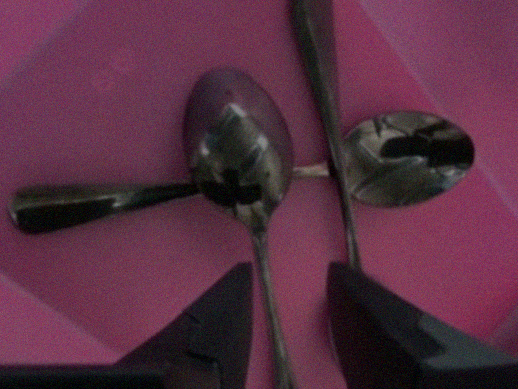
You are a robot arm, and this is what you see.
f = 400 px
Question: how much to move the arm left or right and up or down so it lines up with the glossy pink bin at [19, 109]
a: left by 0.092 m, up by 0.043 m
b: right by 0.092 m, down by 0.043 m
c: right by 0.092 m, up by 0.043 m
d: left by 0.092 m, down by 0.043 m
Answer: a

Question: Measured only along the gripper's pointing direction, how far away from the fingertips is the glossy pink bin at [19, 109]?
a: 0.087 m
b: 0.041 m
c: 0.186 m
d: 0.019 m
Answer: b

